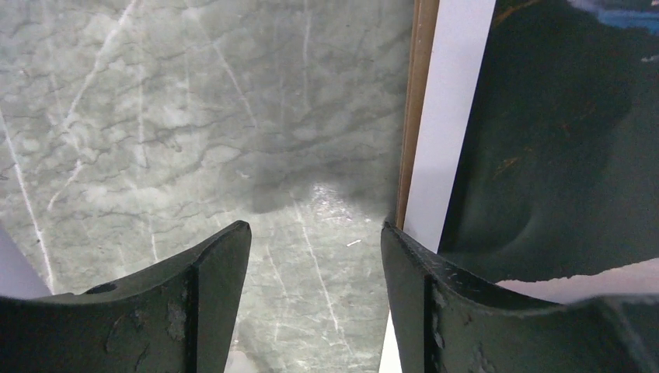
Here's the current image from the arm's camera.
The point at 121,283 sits 0.080m from the camera.
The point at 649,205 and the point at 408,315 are 0.103m apart.
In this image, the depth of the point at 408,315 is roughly 0.102m.
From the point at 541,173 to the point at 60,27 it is 0.200m.
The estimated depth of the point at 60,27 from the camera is 0.136m.
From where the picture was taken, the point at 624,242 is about 0.132m away.
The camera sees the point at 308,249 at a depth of 0.165m.
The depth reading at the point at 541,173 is 0.126m.
